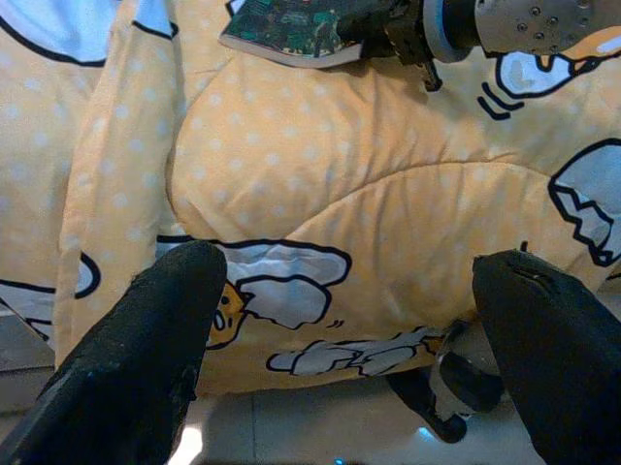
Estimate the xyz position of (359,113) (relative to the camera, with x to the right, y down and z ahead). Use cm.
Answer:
(3.8, -10.1, 34.0)

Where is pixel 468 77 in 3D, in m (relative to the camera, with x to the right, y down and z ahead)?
(0.138, -0.141, 0.361)

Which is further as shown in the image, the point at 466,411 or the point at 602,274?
the point at 466,411

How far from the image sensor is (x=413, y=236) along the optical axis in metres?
0.353

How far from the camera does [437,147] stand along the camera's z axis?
1.114ft

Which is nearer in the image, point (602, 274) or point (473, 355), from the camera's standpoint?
point (602, 274)

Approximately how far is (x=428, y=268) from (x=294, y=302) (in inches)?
5.14

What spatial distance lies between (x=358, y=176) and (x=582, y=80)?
0.236 metres

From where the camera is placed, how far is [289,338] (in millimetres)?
462

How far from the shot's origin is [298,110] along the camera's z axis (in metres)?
0.339

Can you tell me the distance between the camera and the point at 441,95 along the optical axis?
352 millimetres

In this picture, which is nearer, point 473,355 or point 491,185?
point 491,185

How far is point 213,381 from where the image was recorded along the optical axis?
0.545 metres

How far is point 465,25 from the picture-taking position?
269 millimetres

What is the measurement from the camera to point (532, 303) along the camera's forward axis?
0.256 feet

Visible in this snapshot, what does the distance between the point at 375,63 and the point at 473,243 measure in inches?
7.40

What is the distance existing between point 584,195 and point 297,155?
10.33 inches

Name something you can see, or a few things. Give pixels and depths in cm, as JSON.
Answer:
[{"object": "duvet", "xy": [321, 194], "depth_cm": 32.7}]
